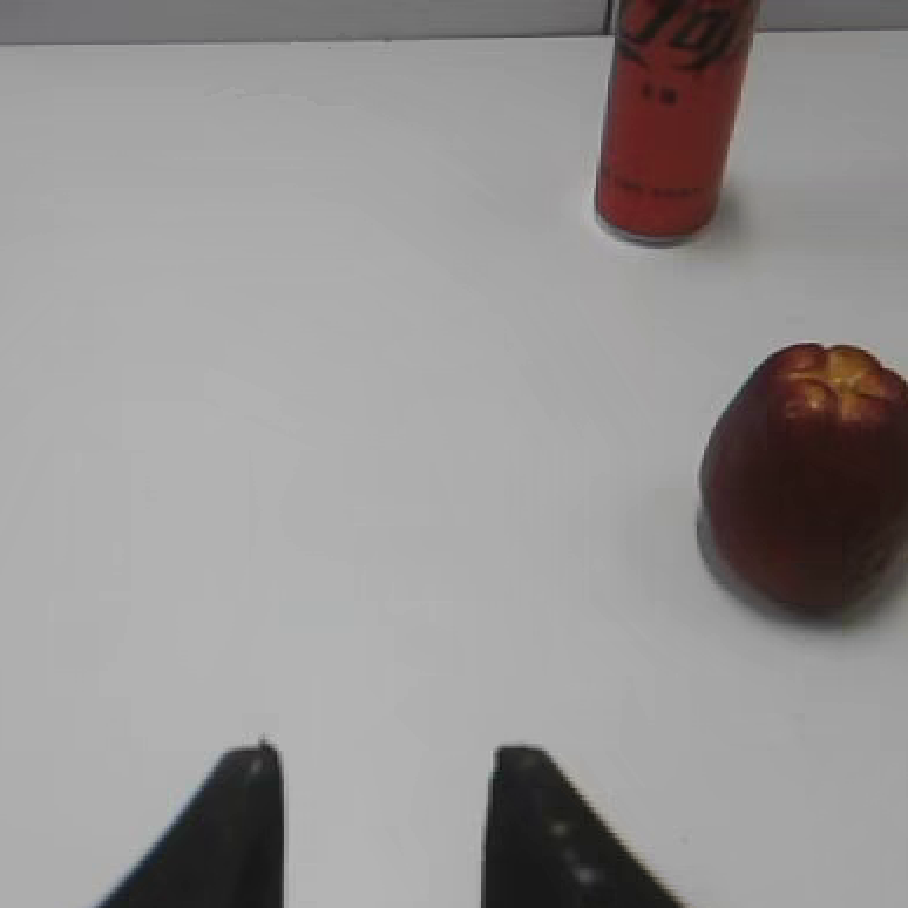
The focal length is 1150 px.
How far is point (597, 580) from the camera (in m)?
0.394
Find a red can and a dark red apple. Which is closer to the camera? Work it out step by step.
Red can: at (674, 118), depth ≈ 46.4 cm
Dark red apple: at (812, 479), depth ≈ 34.3 cm
Compare the depths: 34.3 < 46.4
Closer to the camera: dark red apple
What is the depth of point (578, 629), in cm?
38.2
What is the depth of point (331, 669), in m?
0.374
